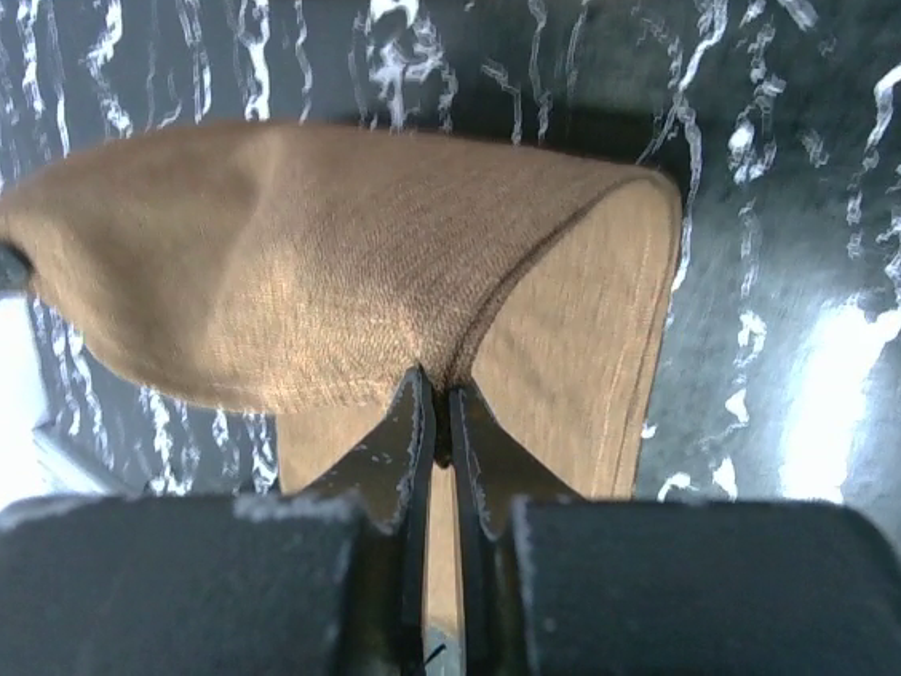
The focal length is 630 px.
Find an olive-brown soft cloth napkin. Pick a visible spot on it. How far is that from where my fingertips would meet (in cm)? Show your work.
Where the fingertips would meet: pixel (443, 381), depth ≈ 14.9 cm
Olive-brown soft cloth napkin: pixel (240, 267), depth ≈ 19.4 cm
Ahead = object depth − fingertip depth = 19.4 − 14.9 = 4.5 cm
Right of the fingertips ≈ -6.3 cm
Down from the fingertips ≈ -2.9 cm
Total distance = √(ahead² + right² + down²) = √(4.5² + (-6.3)² + (-2.9)²) = 8.3 cm
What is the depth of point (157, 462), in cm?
58.1
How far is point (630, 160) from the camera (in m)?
0.25
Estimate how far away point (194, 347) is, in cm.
20.5
